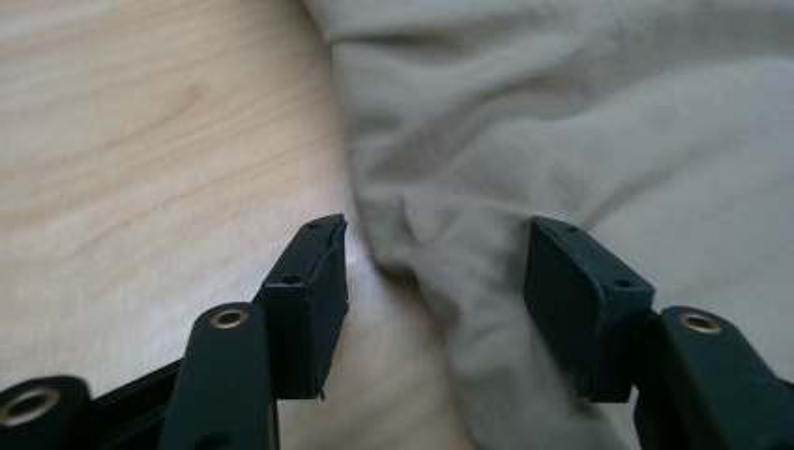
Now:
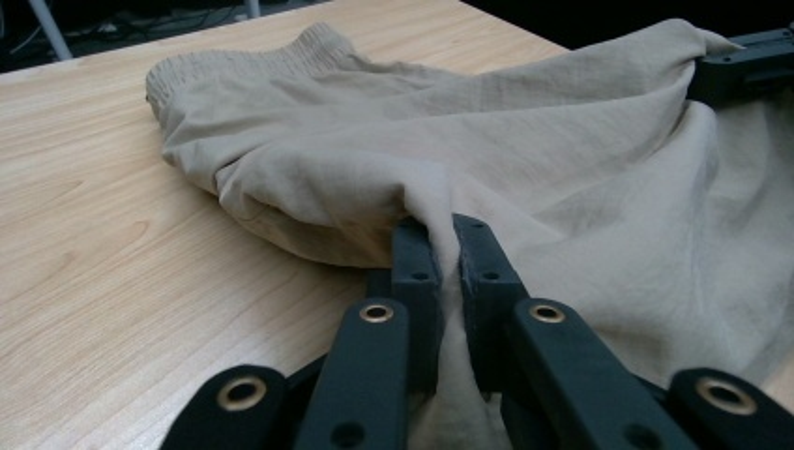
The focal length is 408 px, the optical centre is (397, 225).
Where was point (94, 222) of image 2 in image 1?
[233, 42]
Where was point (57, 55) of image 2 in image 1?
out of view
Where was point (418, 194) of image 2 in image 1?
moved
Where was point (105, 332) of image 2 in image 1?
[243, 239]
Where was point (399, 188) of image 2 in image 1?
moved
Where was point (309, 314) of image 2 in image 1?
hidden
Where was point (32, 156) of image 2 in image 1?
out of view
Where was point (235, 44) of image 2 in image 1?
out of view
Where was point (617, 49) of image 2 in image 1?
out of view
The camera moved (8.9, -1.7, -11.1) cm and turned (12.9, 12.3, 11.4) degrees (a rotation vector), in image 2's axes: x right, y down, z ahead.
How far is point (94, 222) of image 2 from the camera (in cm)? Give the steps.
Same point in image 1: (233, 42)
Lens distortion: small
Without the rotation = (233, 42) rotated by (-12.9, -12.3, -11.4) degrees = (108, 174)
Shift in y = 174 - 222 = -48 px
Pixels from centre = 174 - 225 = -51 px
Depth = (focal length * move down - pixels from centre * move ahead) / shift = (408 * (-1.7) - (-51) * (-11.1)) / (-48) = (-693.6 - 566.1) / (-48) = -1259.7 / (-48) = 26.2 cm
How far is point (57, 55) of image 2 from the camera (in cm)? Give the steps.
Same point in image 1: out of view, so can't triangulate
Estimated depth: about 147.4 cm
